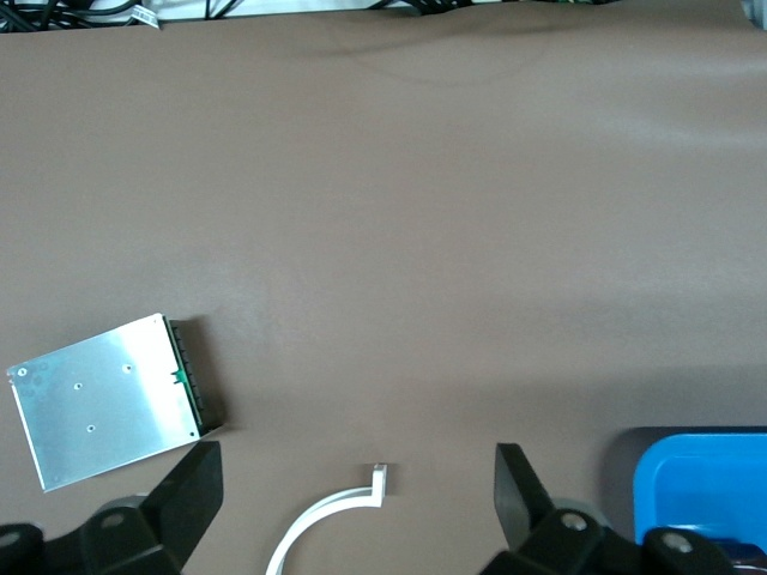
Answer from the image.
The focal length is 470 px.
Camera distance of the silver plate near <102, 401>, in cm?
34 cm

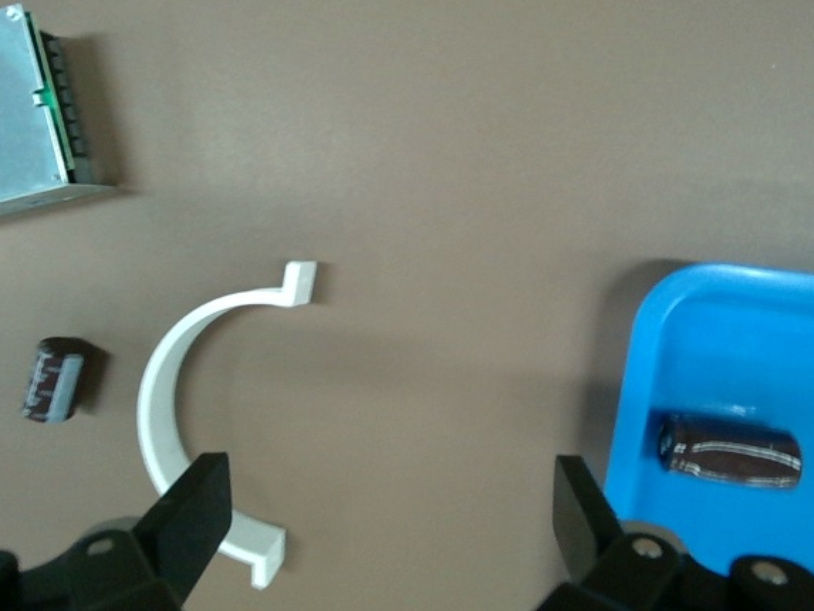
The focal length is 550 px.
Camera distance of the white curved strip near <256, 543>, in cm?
33 cm

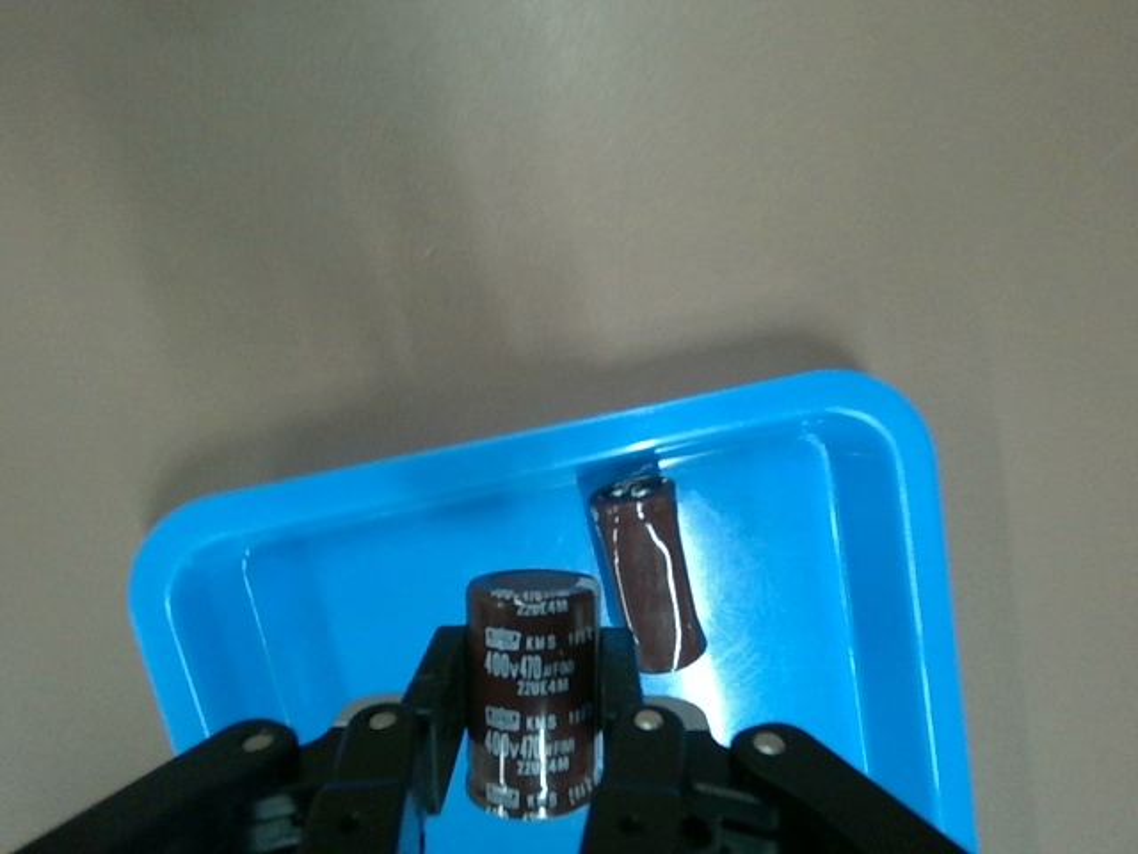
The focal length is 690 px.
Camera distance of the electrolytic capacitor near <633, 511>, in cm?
22 cm

